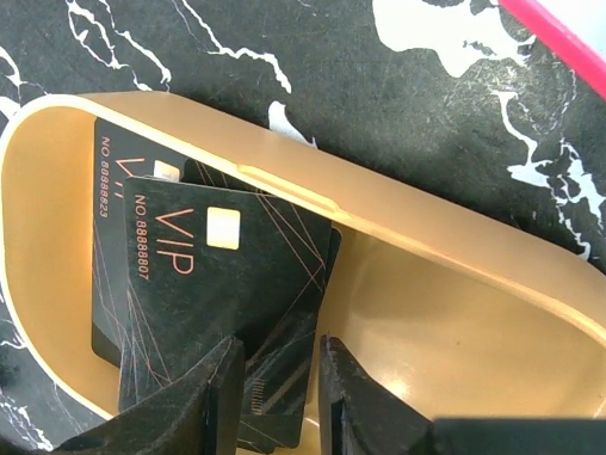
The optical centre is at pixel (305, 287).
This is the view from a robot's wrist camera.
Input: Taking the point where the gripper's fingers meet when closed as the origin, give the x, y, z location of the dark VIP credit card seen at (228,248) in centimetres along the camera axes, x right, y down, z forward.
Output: -1.3, -2.8, -1.0
